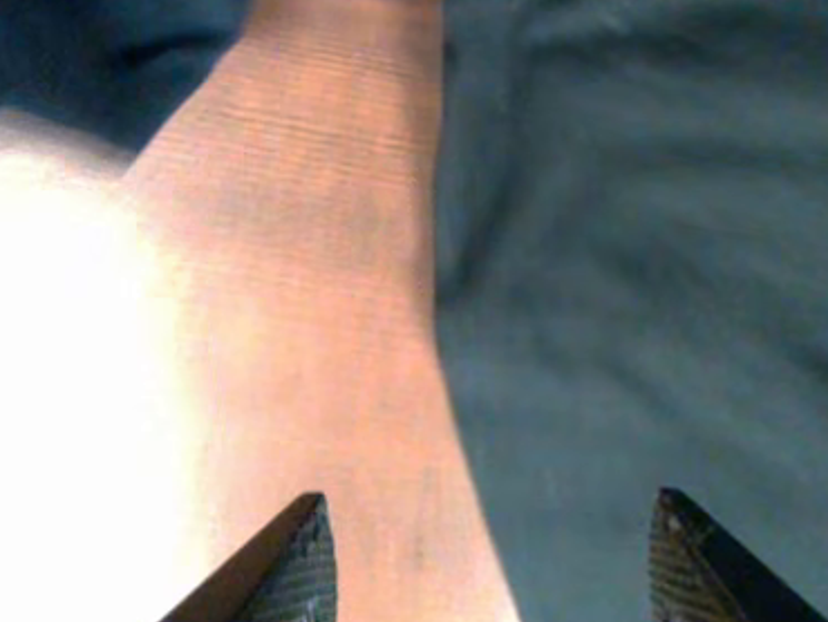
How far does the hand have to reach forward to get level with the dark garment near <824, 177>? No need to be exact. about 86 mm
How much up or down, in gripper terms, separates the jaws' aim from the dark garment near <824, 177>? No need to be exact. 19 mm up
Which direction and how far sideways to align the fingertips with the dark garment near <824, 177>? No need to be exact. 75 mm right
